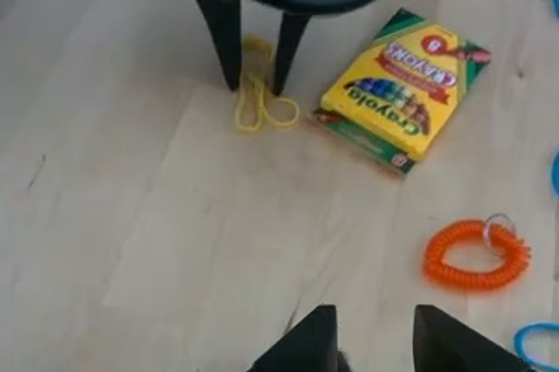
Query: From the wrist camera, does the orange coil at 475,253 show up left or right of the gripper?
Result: right
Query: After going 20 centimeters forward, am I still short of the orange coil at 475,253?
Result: No
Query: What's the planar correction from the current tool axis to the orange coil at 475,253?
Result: 7.2 centimeters to the right / 4.4 centimeters down
